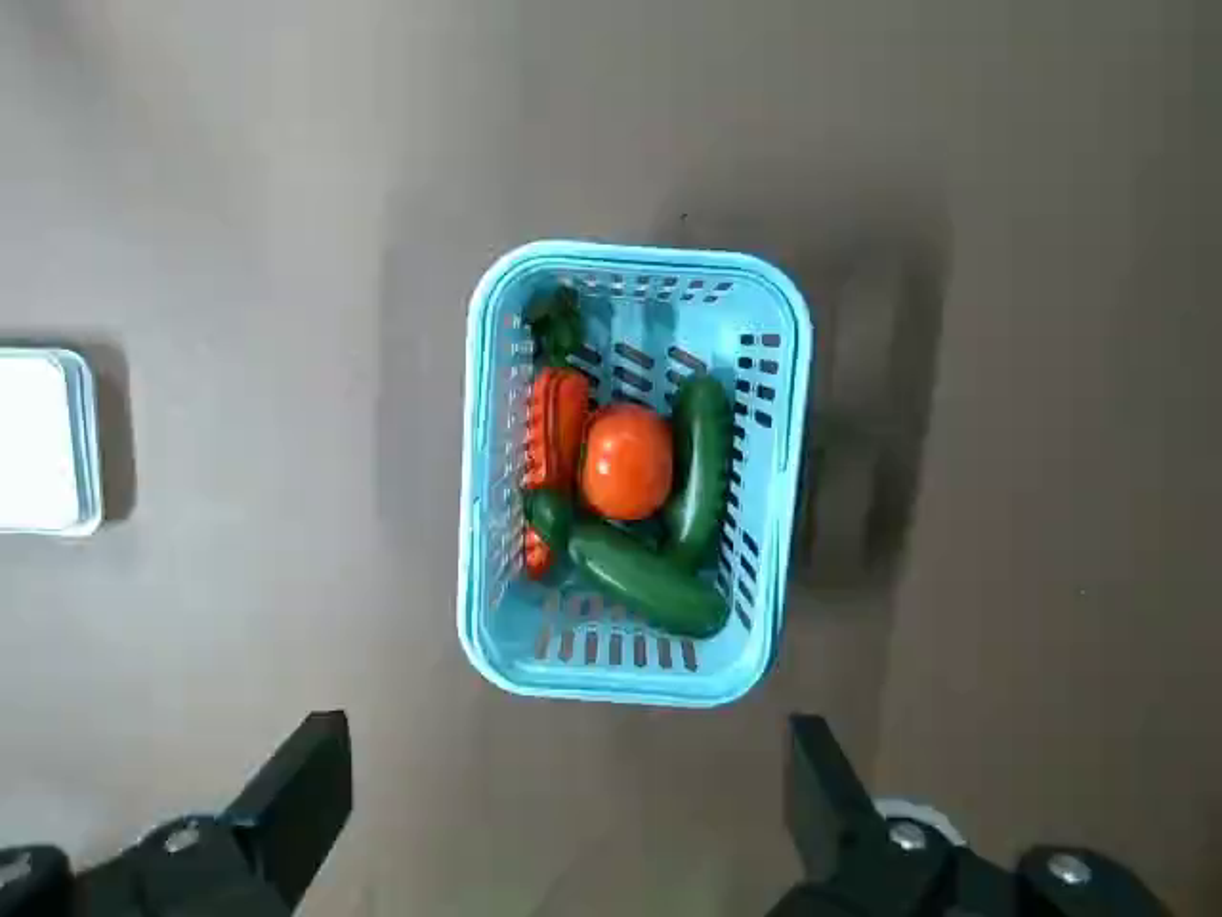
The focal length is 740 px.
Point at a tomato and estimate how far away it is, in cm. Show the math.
Position in the image: (629, 465)
Endpoints: (626, 404), (626, 520)
Size in pixels = 520 − 404 = 116 px
Physical size ≈ 8.2 cm
Distance from the camera = focal length × physical size / size in pixels = 740 × 8.2 / 116 = 52.3 cm
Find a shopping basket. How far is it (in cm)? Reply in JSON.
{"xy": [774, 480], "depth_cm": 44.2}
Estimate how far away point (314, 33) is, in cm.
54.0
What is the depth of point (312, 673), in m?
0.623
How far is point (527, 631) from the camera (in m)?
0.522
